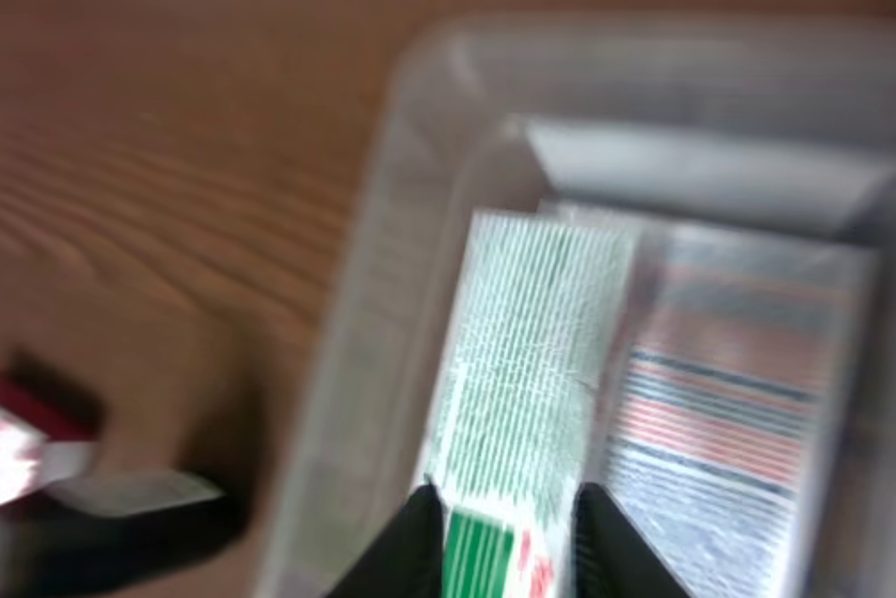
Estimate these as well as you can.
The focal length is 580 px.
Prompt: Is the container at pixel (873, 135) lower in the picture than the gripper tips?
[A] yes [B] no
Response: [B]

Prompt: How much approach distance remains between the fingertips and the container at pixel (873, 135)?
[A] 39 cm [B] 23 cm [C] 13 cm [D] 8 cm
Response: [C]

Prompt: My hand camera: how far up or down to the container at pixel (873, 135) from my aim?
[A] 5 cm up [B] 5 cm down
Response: [A]

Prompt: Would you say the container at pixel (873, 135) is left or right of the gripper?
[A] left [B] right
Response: [B]

